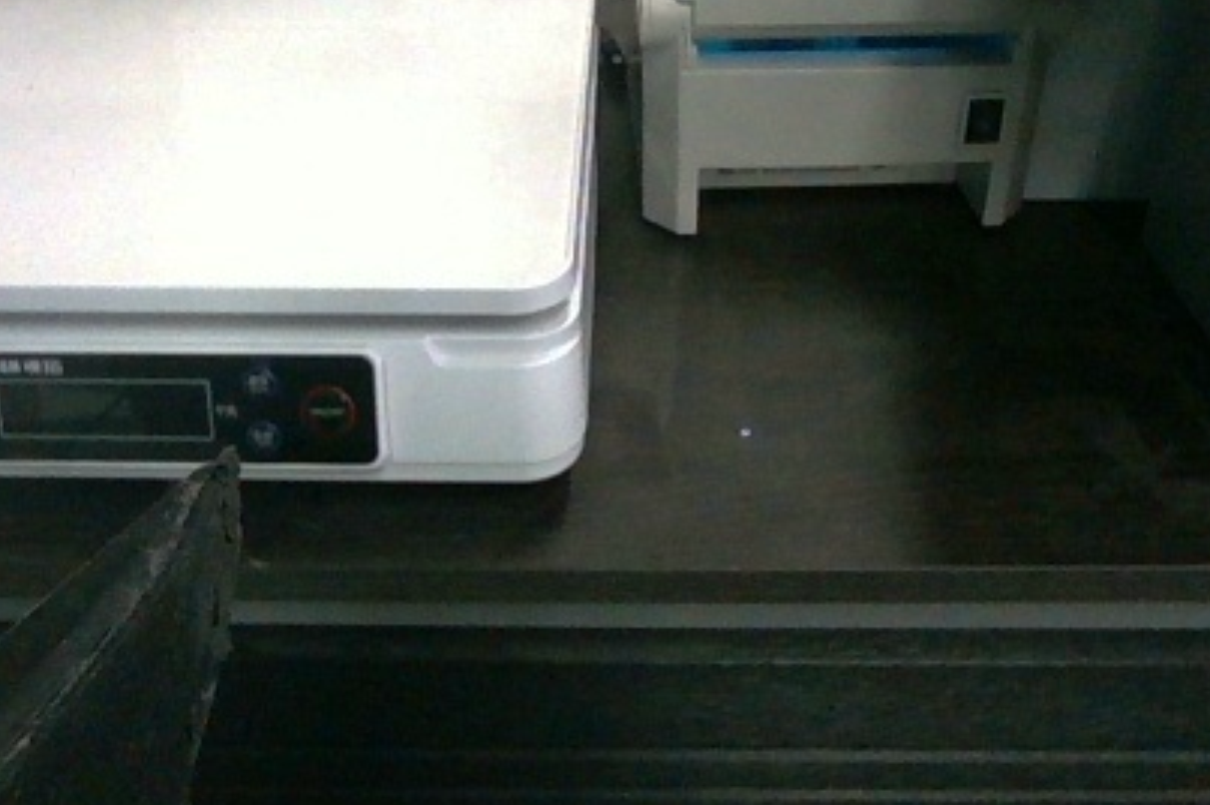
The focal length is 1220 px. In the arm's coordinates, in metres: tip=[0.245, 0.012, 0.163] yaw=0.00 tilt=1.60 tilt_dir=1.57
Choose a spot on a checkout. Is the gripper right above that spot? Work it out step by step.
Checkout: at (767, 800)
Going straight down, the gripper lands: below the image
Gap right in the image ≈ 0.046 m
Gap up in the image ≈ 0.202 m
Image right, in the arm's axes = (cos(yaw), sin(yaw)) = (cos(0.00), sin(0.00)) = (1.000, 0.000)
Image up, in the arm's axes = (-sin(yaw), cos(yaw)) = (0.000, 1.000)
Move = gap right * image right + gap up * image up = 0.046 * (1.000, 0.000) + 0.202 * (0.000, 1.000) = (0.046, 0.202) m
Target = tip + move = (0.245, 0.012) + (0.046, 0.202) = (0.291, 0.214) m
Distance to move = sqrt(0.046^2 + 0.202^2) = 0.207 m
Lined up (within 0.02 m)? 0.207 >= 0.02, so no
